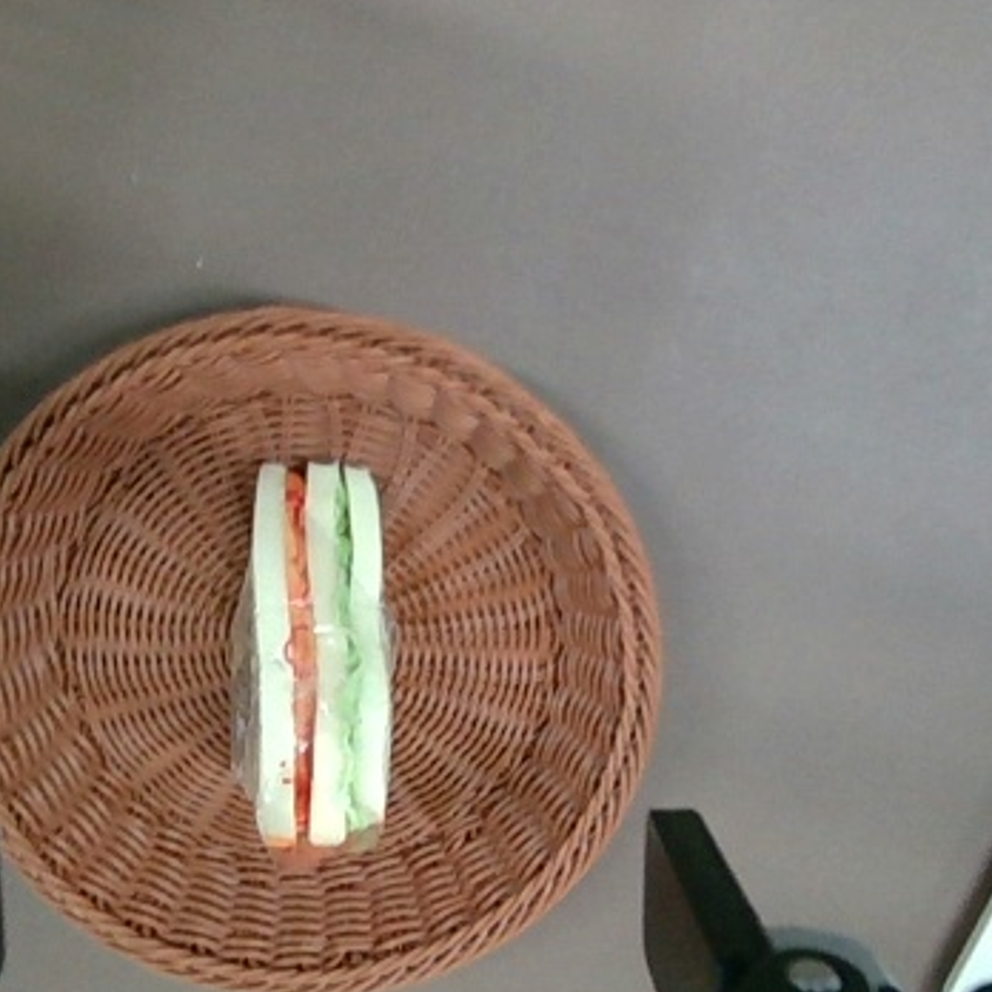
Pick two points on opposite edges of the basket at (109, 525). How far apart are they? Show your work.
Physical size ~ 28.9 cm
Edge pixels: (229, 986), (363, 321)
Apparent size = sqrt((363 - 229)**2 + (986 - 321)**2) = 678 px
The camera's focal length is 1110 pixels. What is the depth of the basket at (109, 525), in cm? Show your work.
Depth = focal length * physical size / apparent size = 1110 * 28.9 / 678 = 47.3 cm
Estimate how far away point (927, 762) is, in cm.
52.2
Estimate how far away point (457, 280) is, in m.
0.475
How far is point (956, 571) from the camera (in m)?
0.506
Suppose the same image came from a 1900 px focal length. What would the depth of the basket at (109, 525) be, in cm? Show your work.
Depth = focal length * physical size / apparent size = 1900 * 28.9 / 678 = 81.0 cm
